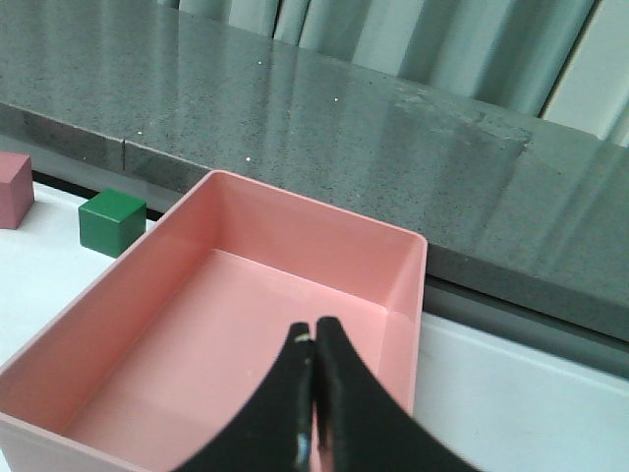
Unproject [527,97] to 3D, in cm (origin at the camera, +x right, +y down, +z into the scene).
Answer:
(44.5, -27.2, 103.2)

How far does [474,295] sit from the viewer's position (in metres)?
0.528

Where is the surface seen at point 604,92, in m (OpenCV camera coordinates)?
(0.565, -0.262, 0.958)

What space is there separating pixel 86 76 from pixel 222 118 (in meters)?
0.197

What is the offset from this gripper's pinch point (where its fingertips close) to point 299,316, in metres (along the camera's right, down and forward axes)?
(-0.020, 0.061, 0.377)

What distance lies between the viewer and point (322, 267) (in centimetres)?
53.3

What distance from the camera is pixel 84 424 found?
35.3 cm

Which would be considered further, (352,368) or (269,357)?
(269,357)

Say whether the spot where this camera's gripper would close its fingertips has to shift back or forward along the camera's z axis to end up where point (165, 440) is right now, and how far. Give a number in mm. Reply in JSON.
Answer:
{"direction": "forward", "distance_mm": 240}

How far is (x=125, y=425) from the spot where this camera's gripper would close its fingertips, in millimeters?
305

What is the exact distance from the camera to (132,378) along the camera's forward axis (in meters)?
0.393

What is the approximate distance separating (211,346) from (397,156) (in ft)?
1.245

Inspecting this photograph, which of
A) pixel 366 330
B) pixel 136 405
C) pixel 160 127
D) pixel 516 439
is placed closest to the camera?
pixel 136 405

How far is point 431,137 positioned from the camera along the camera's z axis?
0.776 metres

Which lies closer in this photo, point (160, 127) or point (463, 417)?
point (463, 417)

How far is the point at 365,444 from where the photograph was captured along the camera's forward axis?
0.066 metres

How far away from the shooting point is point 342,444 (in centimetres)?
6.8

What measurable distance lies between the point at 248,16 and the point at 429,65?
0.422 m

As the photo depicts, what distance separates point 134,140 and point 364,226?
27.5cm

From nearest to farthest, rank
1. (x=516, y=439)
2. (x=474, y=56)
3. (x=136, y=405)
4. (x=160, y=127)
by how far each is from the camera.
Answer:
(x=136, y=405), (x=516, y=439), (x=160, y=127), (x=474, y=56)

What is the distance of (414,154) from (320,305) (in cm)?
29.3

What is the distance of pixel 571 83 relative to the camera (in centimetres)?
97.7

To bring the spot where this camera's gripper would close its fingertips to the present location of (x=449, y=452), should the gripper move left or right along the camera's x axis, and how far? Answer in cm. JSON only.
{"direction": "right", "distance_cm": 1.7}

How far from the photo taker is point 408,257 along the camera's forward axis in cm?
49.8

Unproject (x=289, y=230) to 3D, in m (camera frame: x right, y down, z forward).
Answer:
(-0.031, 0.005, 0.519)

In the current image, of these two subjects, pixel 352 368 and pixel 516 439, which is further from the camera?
pixel 516 439

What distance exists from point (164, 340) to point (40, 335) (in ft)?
0.465
